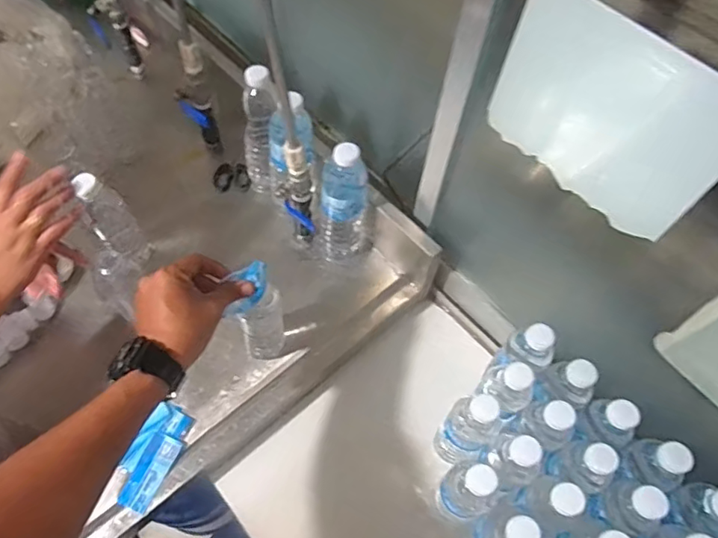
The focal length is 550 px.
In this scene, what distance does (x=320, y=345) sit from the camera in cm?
78.5

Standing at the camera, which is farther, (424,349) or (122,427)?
(424,349)

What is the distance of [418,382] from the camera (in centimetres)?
79.7

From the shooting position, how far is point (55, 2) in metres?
1.144

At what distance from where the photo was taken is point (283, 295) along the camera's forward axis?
822mm

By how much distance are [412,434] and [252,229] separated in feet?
1.323

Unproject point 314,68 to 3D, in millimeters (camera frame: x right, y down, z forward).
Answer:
(-73, -324, 892)

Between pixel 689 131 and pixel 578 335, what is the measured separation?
1.129ft

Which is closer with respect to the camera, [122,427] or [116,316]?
[122,427]

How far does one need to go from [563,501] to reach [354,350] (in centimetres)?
34.5

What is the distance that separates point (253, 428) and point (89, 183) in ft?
1.256

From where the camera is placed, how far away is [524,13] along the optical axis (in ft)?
1.597

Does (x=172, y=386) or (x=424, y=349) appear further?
(x=424, y=349)

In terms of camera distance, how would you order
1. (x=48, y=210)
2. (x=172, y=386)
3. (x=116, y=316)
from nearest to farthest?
(x=172, y=386)
(x=48, y=210)
(x=116, y=316)

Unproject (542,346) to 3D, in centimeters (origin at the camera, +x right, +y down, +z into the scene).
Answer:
(21.4, 9.2, 65.6)

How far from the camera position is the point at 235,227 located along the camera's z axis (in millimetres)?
888

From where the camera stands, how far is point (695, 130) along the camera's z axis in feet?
1.448

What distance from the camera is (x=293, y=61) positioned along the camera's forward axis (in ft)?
2.936

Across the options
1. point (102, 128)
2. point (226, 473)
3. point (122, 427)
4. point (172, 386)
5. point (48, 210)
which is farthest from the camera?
point (102, 128)

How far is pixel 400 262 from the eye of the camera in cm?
84.1

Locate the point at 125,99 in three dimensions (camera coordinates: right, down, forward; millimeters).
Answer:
(-434, -315, 998)

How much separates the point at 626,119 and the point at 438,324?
0.433 metres

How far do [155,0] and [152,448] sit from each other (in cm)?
78.0
